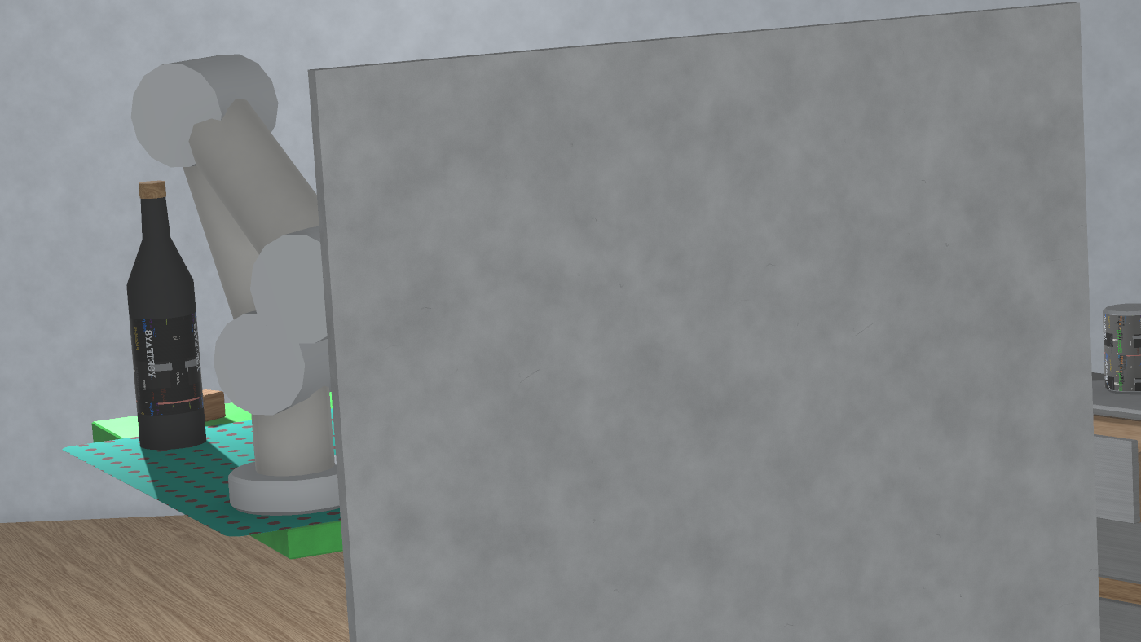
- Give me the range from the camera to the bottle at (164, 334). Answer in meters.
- approx. 3.31 m
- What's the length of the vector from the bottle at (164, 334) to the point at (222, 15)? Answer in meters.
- approx. 2.71 m
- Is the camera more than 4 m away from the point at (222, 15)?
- yes
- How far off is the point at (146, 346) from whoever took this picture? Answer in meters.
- approx. 3.32 m
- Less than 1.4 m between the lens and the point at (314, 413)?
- no
